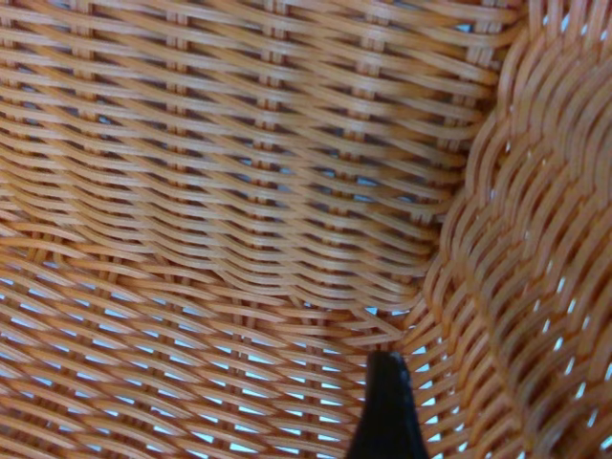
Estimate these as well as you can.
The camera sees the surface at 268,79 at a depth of 16.8 centimeters.
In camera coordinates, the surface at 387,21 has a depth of 15.2 centimeters.
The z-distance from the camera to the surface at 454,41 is 15.1 centimeters.
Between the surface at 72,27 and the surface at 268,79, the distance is 6.1 centimeters.
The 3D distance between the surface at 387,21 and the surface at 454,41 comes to 1.8 centimeters.
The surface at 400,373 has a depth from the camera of 11.3 centimeters.
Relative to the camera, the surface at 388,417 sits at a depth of 9.7 centimeters.
